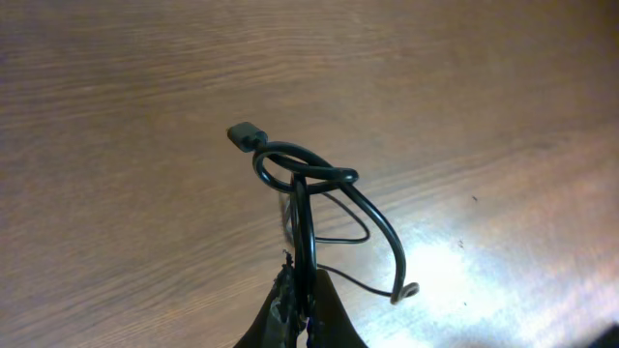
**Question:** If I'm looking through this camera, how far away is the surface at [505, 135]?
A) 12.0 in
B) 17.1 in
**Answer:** B)

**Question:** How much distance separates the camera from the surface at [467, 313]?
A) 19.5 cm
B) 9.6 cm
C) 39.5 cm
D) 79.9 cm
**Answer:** C)

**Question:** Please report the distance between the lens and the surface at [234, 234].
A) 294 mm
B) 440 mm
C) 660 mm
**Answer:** A)

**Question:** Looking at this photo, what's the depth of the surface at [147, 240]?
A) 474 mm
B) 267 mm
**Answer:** B)

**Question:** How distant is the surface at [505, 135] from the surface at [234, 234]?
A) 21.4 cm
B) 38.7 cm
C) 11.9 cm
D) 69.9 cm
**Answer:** B)

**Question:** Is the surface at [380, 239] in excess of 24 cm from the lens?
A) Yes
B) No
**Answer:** A)

